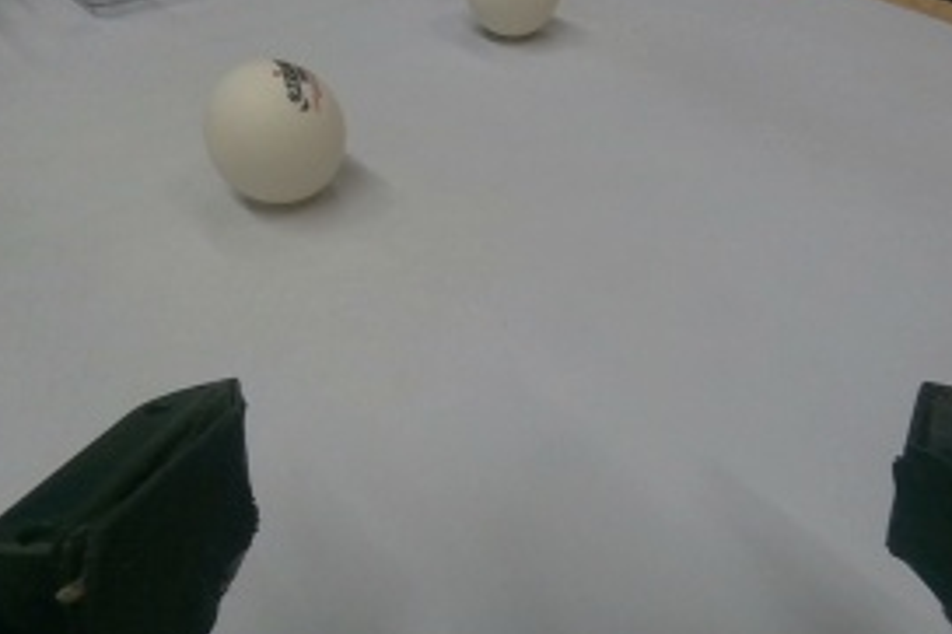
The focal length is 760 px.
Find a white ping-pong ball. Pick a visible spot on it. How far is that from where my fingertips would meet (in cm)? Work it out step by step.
Where the fingertips would meet: pixel (551, 436), depth ≈ 11.2 cm
White ping-pong ball: pixel (274, 117), depth ≈ 20.2 cm
Forward = object depth - fingertip depth = 20.2 - 11.2 = 9.0 cm
Right of the fingertips ≈ -6.7 cm
Down from the fingertips ≈ -7.8 cm
Total distance = √(forward² + right² + down²) = √(9.0² + (-6.7)² + (-7.8)²) = 13.7 cm
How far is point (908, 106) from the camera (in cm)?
29.0
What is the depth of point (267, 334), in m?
0.19
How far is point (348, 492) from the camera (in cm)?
15.7
